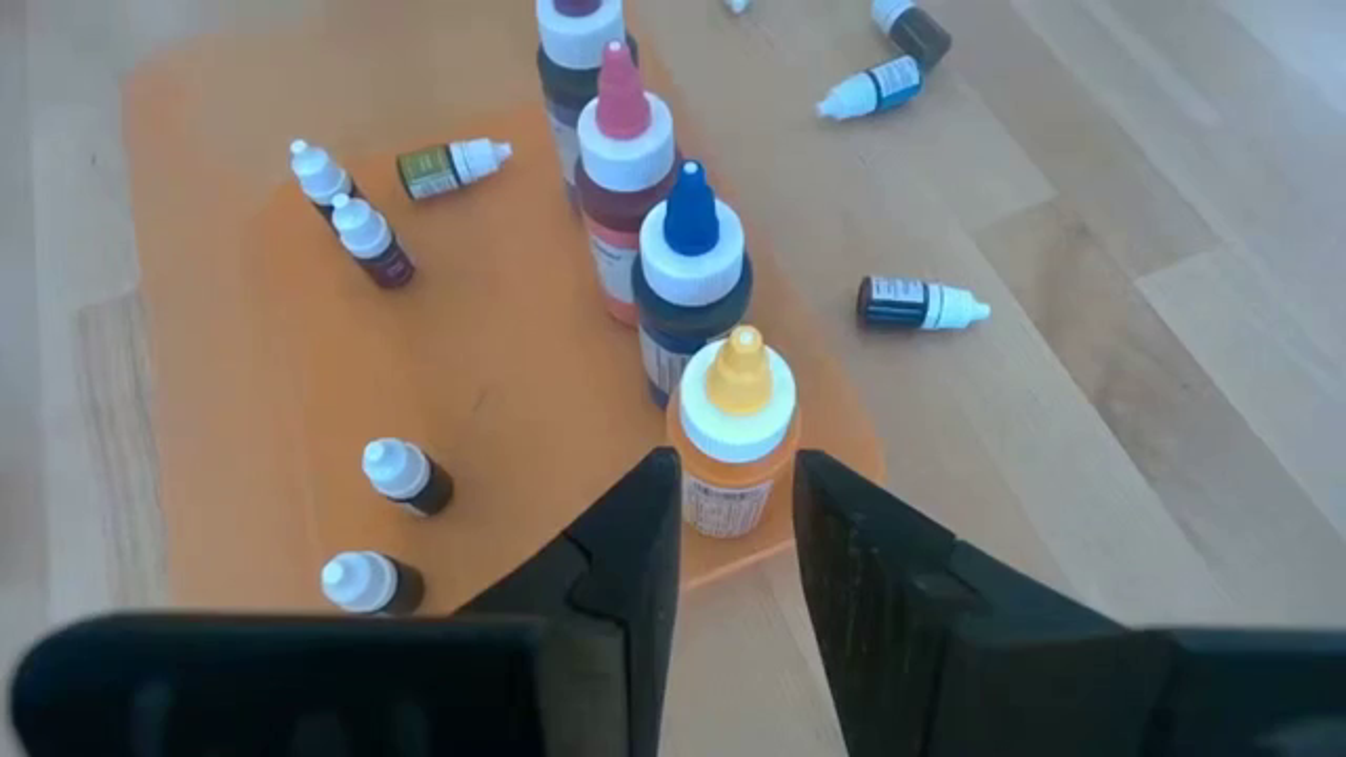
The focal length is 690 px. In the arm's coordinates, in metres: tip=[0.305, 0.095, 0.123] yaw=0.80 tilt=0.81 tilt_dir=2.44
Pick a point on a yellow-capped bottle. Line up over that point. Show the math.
Yellow-capped bottle: at (735, 432)
Going straight down, the gripper lands at: (731, 607)
Gap right in the image ≈ 0.001 m
Gap up in the image ≈ 0.026 m
Image right, in the arm's axes = (cos(yaw), sin(yaw)) = (cos(0.80), sin(0.80)) = (0.697, 0.717)
Image up, in the arm's axes = (-sin(yaw), cos(yaw)) = (-0.717, 0.697)
Move = gap right · image right + gap up · image up = 0.001 · (0.697, 0.717) + 0.026 · (-0.717, 0.697) = (-0.018, 0.019) m
New position = tip + move = (0.305, 0.095) + (-0.018, 0.019) = (0.287, 0.114) m
Distance to move = √((-0.018)² + 0.019²) = 0.026 m
Lined up before moving (within 0.02 m)? 0.026 ≥ 0.02, so no
